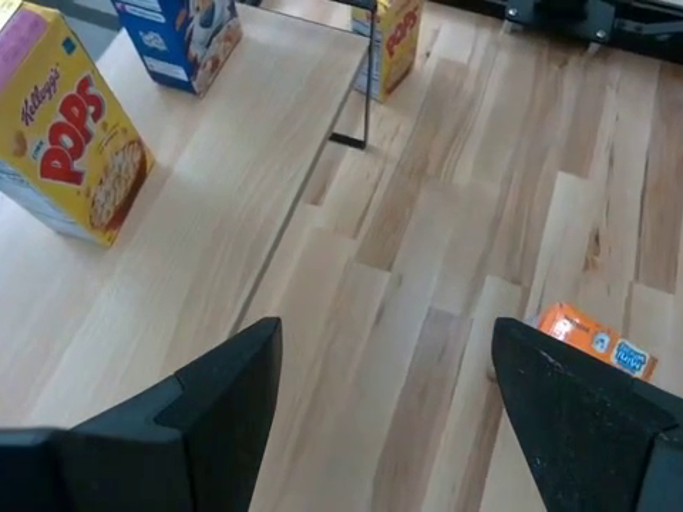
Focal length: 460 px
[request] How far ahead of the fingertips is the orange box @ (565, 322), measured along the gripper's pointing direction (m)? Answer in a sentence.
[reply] In the pointing direction, the distance still to close between the jaws and the orange box @ (565, 322) is 0.178 m.
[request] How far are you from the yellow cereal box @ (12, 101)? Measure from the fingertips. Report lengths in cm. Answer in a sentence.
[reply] The gap from the gripper tips to the yellow cereal box @ (12, 101) is around 20.9 cm.
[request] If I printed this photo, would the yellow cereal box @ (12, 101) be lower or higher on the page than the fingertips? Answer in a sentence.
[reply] The yellow cereal box @ (12, 101) is higher in the photo.
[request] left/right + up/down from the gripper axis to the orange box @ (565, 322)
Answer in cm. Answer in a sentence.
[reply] It's 13.2 cm right and 8.9 cm down in the gripper's frame.
